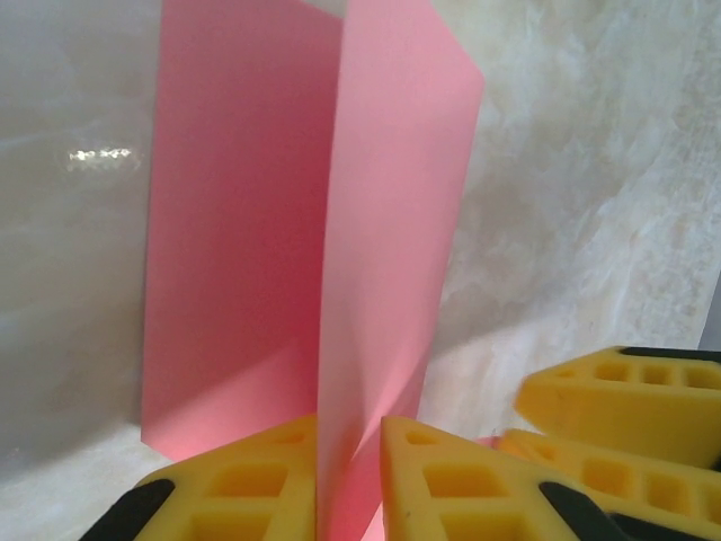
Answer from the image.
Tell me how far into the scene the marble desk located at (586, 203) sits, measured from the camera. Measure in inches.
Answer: It's roughly 8.1 in from the lens.
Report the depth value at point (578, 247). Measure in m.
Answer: 0.212 m.
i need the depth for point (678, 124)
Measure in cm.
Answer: Estimated at 25.6 cm.
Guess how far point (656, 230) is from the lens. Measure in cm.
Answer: Roughly 27.8 cm from the viewpoint.
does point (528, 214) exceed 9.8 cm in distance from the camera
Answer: yep
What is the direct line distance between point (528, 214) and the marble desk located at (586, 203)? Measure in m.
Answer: approx 0.050 m
